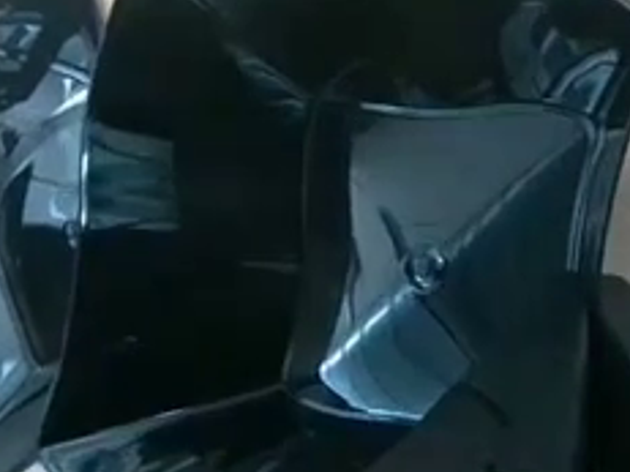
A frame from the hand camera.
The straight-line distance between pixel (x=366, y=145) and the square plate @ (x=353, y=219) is 11 millimeters.
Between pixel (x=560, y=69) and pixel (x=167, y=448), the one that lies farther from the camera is pixel (x=167, y=448).
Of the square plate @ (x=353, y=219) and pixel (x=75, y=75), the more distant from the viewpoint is pixel (x=75, y=75).
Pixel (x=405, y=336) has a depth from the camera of 131 millimeters.
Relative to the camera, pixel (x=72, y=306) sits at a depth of 143 millimeters.
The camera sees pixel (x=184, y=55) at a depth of 138 millimeters.
